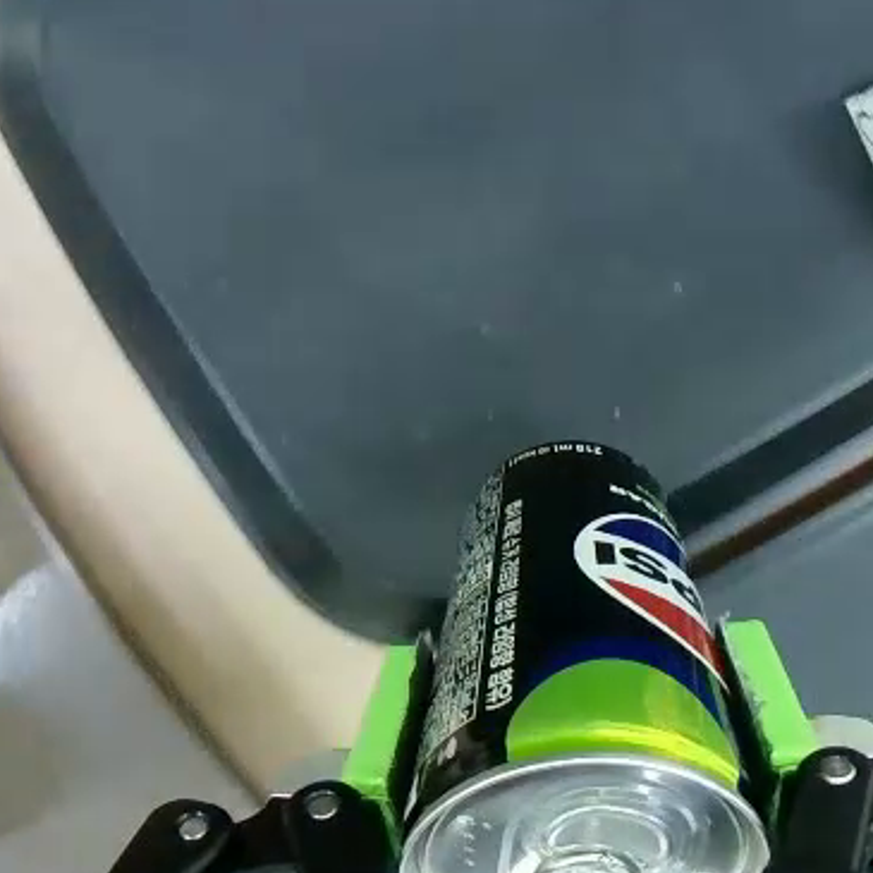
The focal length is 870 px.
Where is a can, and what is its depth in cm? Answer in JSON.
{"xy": [584, 826], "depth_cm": 10.2}
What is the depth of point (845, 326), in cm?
23.8
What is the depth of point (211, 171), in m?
0.224
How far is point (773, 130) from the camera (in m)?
0.224
